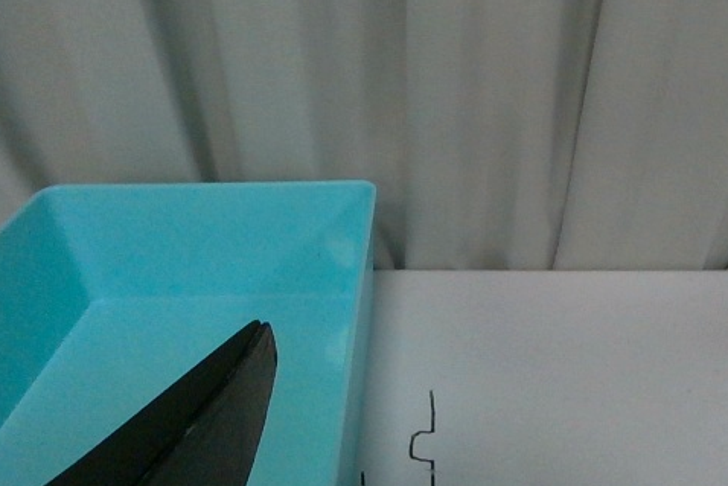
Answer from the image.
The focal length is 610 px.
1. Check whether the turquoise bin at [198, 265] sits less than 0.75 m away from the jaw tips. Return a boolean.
True
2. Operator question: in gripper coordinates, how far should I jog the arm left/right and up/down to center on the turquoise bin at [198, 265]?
Left by 0.205 m, down by 0.209 m
